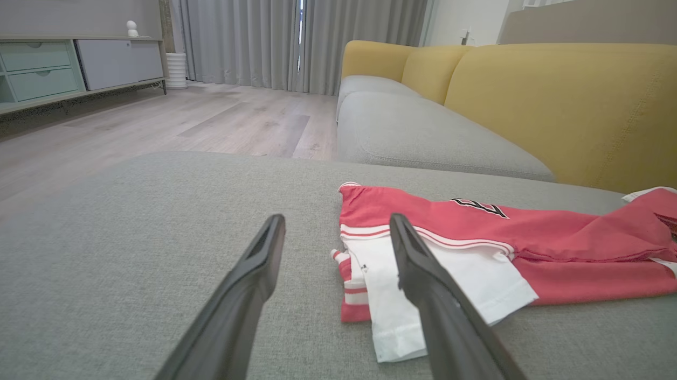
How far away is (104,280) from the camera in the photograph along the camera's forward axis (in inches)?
7.64

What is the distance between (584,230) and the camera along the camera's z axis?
272 millimetres

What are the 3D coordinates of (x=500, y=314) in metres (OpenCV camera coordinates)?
(0.115, 0.089, 0.181)

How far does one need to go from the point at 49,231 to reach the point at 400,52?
9.268 ft

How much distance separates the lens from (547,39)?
123.8 cm

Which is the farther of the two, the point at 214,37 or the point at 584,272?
the point at 214,37

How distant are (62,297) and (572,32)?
168.8 cm

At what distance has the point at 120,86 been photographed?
1975mm

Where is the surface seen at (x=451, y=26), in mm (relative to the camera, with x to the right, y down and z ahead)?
(1009, -1464, 2363)

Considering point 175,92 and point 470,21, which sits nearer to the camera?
point 470,21

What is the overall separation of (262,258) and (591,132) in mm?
894

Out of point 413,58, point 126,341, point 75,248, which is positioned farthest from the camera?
point 413,58

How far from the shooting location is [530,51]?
955 millimetres

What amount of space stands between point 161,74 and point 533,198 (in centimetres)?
306.0

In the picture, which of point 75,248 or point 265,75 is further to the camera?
point 265,75

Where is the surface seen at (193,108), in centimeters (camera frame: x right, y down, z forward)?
(-120.1, -67.2, 216.6)

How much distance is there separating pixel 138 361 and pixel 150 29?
3.60 m

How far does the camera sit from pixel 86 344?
0.15 meters

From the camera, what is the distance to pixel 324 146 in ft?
5.57

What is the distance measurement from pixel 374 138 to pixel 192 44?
12.092 feet

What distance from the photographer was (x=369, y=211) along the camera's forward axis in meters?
0.27

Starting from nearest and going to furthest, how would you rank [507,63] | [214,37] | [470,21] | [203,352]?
1. [203,352]
2. [507,63]
3. [470,21]
4. [214,37]

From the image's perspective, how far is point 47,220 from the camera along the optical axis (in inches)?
10.03
